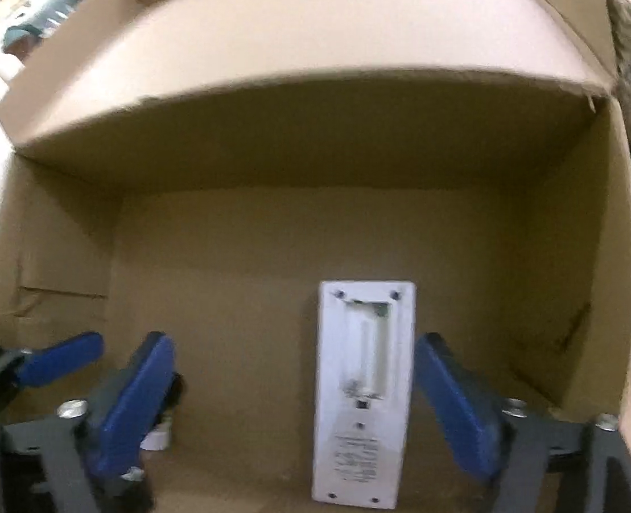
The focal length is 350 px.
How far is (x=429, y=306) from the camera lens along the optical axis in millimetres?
169

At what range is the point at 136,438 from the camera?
3.02 inches

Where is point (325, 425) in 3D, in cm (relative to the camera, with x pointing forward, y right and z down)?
(15.7, 0.5, 8.2)

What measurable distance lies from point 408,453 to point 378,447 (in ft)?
0.076

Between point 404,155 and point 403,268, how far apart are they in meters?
0.061

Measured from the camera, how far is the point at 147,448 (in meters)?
0.183

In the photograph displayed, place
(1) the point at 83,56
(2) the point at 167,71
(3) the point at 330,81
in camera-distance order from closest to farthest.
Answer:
(3) the point at 330,81, (2) the point at 167,71, (1) the point at 83,56

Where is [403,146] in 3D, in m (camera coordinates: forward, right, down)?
(0.130, 0.035, -0.043)

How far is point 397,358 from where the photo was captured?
6.04 inches

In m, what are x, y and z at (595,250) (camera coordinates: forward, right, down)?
(0.084, 0.088, -0.001)

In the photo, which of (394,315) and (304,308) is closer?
(394,315)

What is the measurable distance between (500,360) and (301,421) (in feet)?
0.359

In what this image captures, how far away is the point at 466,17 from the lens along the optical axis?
9.4 centimetres

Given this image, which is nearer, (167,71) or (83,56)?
(167,71)

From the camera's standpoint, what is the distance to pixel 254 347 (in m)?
0.192

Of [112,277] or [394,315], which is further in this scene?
[112,277]

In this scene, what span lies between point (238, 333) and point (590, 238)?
0.586 ft

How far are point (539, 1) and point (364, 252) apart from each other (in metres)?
0.152

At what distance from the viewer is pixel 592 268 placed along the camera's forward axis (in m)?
0.086

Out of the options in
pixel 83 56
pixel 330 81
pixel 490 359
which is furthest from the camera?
pixel 83 56

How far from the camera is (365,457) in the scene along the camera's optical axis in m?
0.149

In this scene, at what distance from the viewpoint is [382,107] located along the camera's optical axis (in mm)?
101

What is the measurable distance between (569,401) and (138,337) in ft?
0.801
